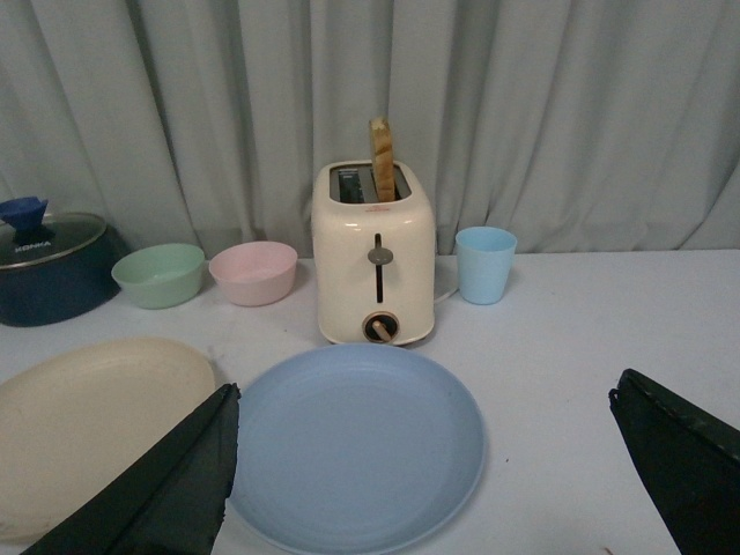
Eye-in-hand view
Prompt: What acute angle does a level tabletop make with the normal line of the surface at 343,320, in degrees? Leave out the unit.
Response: 2

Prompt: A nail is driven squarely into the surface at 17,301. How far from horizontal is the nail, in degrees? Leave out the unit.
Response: 8

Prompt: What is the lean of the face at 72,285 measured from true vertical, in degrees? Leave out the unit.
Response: 4

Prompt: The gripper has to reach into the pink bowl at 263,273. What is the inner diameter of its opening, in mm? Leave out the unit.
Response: 114

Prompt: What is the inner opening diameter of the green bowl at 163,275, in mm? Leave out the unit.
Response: 111

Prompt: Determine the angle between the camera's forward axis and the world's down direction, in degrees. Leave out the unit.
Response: 61

